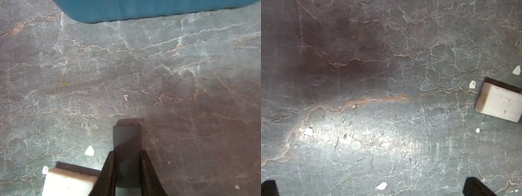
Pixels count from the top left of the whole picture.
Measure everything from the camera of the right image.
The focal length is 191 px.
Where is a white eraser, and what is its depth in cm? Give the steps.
Pixel: (500, 103)
Endpoints: (496, 116), (505, 89)
Size in the image = sqrt((505 - 496)**2 + (116 - 89)**2) = 28 px
Real size ~ 2.4 cm
Depth = focal length * real size / size in the image = 191 * 2.4 / 28 = 16.4 cm
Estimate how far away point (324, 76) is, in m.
0.139
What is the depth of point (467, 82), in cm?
16.8
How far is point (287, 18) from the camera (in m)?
0.126
